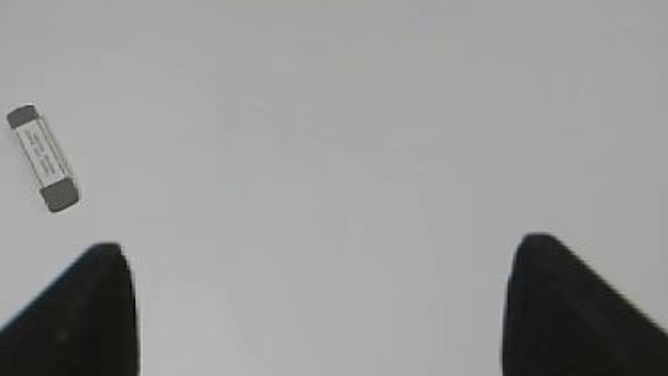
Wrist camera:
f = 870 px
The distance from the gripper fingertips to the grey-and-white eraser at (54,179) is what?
~13.1 inches.

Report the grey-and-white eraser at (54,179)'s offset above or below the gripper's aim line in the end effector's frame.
Down by 5.0 inches.

